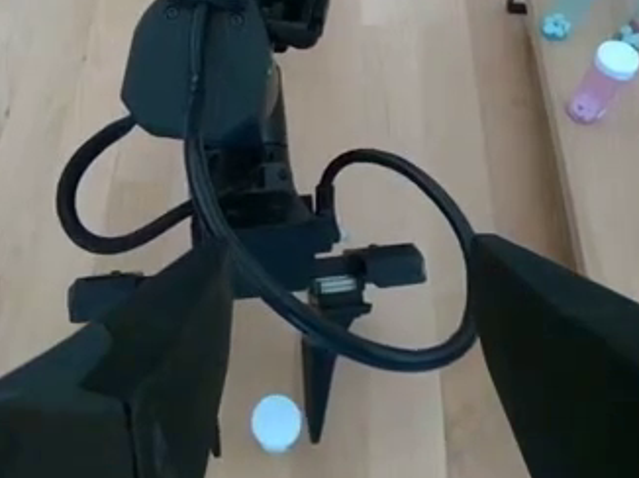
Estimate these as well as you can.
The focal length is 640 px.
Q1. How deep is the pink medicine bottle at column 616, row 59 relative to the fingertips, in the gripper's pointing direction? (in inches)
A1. Roughly 11.9 in.

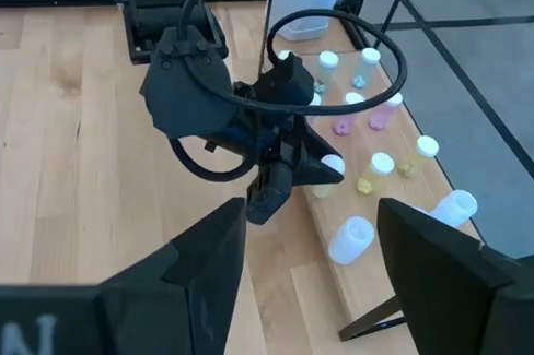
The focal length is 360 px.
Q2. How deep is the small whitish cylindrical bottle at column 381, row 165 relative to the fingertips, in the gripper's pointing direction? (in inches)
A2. Roughly 10.7 in.

